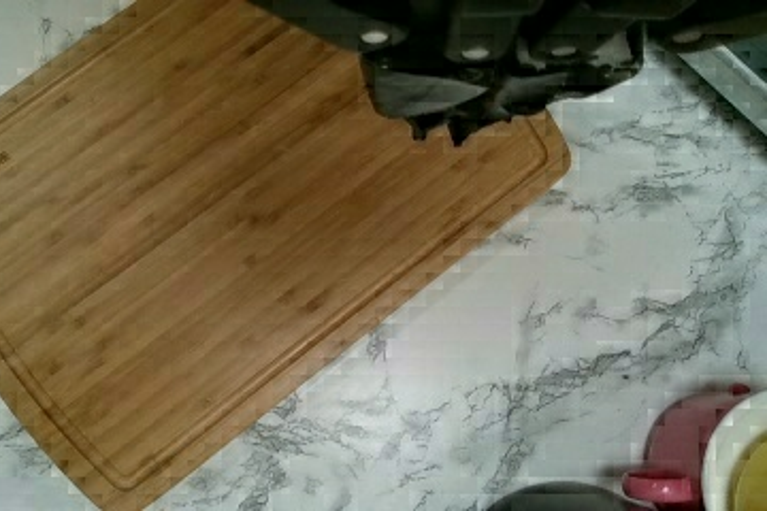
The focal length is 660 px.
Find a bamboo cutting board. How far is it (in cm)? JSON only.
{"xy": [216, 245], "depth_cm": 45.4}
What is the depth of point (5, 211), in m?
0.462
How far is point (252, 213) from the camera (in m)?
0.458
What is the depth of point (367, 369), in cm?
45.0
